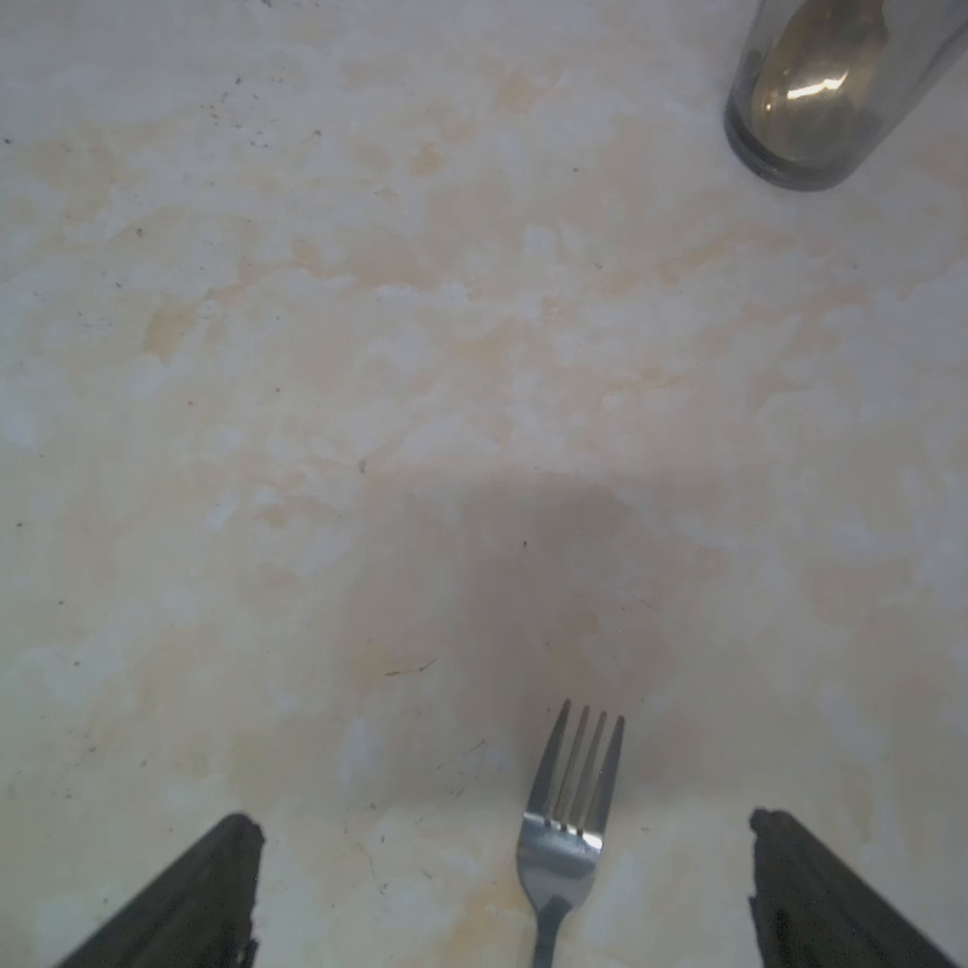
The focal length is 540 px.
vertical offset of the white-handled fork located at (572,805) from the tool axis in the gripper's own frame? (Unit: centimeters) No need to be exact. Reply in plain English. Shift 5 centimetres down.
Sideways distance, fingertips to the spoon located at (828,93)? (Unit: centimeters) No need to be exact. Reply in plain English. Approximately 11 centimetres right.
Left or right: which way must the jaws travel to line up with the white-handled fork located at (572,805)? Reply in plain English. That's right.
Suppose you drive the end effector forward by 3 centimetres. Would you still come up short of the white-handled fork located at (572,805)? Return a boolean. true
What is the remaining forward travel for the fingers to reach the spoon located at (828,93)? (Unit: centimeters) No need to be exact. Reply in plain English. It's 16 centimetres.
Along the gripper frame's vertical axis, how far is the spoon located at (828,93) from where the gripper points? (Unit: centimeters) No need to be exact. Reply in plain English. Go 12 centimetres up.
